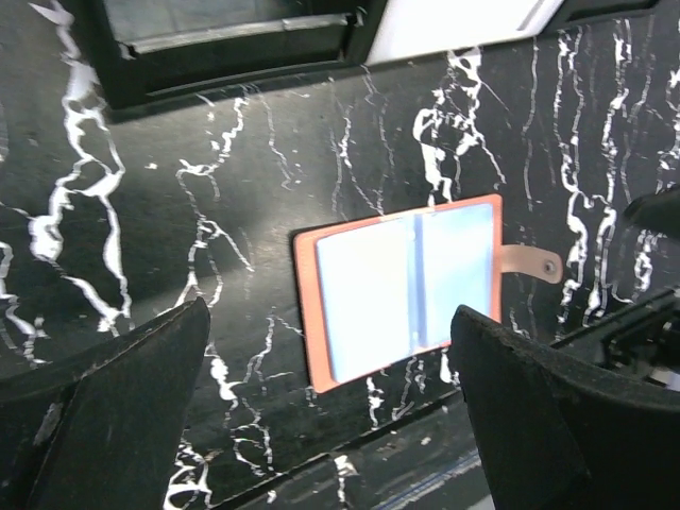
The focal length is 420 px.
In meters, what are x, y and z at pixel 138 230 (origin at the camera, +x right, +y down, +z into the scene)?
(-0.095, -0.014, 0.203)

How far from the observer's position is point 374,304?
10.50 inches

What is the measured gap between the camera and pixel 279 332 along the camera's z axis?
0.819ft

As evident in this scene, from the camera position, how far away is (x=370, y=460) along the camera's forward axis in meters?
0.31

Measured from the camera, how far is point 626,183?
36.8 cm

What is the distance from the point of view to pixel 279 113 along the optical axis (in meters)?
0.22

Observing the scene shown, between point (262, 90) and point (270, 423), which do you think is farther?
point (270, 423)

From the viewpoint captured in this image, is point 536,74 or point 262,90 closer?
point 262,90

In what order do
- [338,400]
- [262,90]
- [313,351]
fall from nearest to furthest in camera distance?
1. [262,90]
2. [313,351]
3. [338,400]

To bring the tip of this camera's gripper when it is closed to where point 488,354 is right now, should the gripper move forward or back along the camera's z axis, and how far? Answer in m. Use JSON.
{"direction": "back", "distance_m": 0.039}

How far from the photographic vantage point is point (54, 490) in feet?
0.23

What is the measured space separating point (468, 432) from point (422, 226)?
0.20 metres

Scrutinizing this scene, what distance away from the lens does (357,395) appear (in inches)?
11.28

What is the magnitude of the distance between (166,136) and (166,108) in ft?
0.04

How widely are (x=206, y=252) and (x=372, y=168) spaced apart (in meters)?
0.11

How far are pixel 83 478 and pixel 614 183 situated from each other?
0.42m

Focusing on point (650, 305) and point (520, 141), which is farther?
point (650, 305)

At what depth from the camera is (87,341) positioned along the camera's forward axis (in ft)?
0.67

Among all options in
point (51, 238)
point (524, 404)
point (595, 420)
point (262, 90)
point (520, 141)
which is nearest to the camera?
point (595, 420)

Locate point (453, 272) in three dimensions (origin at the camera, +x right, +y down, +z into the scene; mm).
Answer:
(84, 10, 290)

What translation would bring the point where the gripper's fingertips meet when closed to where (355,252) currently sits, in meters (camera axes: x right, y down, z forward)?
(0.016, -0.022, 0.103)

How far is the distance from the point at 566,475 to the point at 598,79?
0.35 metres

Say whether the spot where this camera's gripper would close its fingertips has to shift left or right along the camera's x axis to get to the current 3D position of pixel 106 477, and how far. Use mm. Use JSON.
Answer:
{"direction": "left", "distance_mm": 44}

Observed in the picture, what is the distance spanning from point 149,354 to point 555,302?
13.90 inches

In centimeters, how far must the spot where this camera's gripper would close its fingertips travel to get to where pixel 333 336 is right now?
11.3

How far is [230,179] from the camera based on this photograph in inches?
8.55

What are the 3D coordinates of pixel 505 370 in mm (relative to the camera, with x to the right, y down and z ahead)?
(41, 27, 99)
